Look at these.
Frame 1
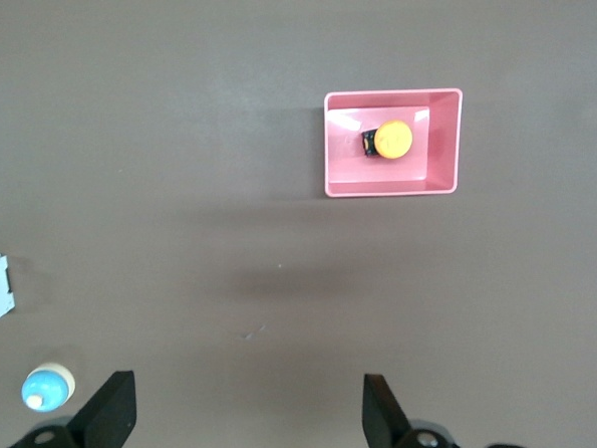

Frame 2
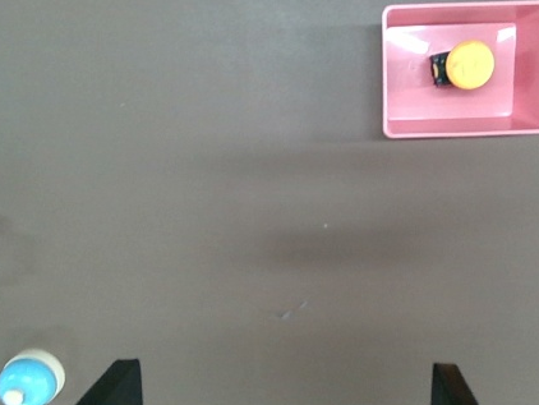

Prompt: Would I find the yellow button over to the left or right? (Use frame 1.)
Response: right

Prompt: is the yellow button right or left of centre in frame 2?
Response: right

